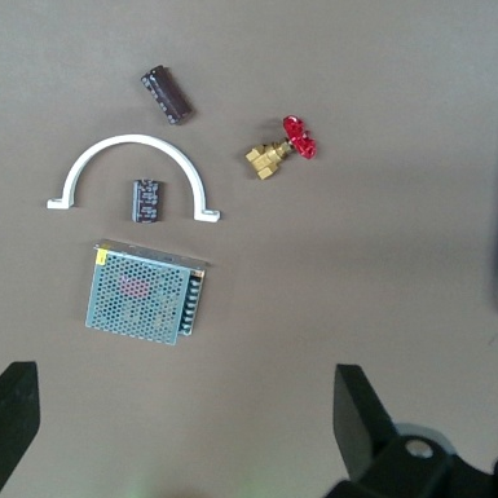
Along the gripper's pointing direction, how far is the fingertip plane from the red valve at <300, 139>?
37.7 centimeters.
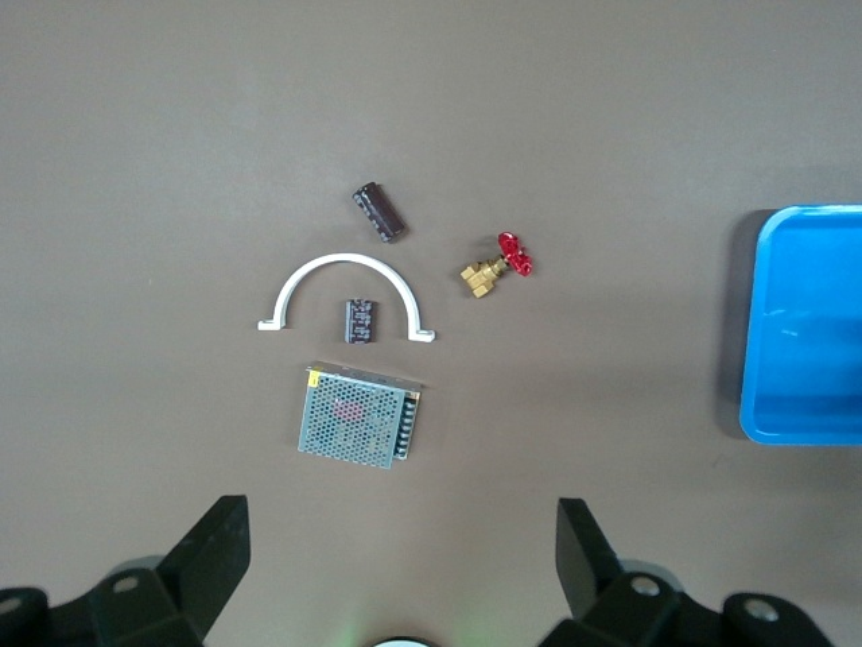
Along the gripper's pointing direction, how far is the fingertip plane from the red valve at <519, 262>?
38.8 centimeters.
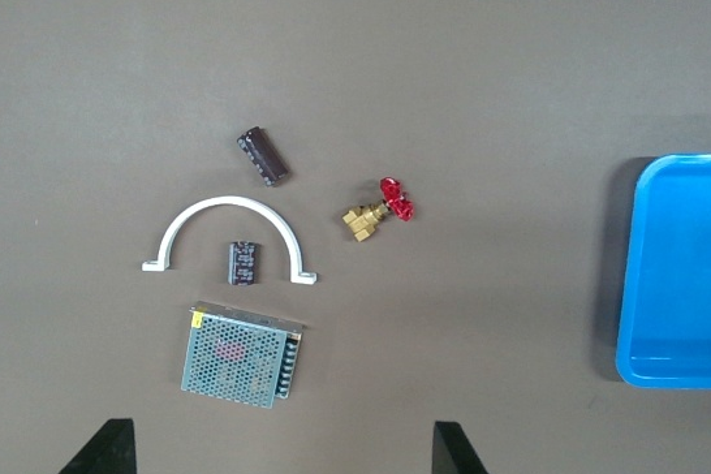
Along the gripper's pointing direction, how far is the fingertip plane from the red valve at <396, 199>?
37.6 centimeters.
